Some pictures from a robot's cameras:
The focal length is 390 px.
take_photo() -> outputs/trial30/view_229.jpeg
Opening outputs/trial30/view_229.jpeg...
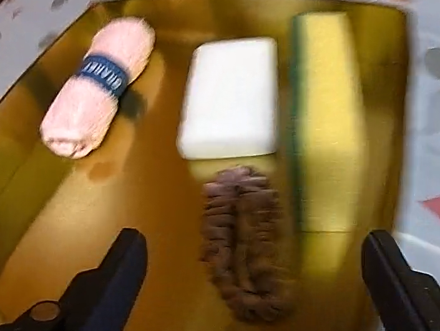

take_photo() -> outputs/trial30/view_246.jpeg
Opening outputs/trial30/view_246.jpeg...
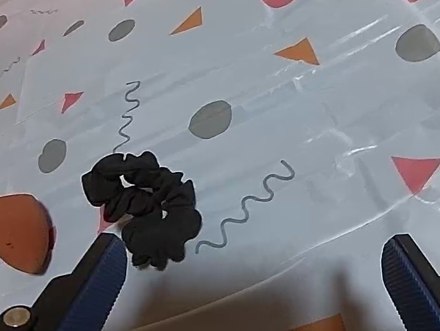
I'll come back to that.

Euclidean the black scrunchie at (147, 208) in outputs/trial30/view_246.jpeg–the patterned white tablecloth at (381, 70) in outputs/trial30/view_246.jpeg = 15.7 cm
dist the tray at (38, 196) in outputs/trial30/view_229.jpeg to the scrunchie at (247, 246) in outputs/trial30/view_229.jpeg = 16.7 cm
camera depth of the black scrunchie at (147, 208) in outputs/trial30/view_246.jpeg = 19.9 cm
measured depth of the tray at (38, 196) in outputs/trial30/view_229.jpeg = 24.6 cm
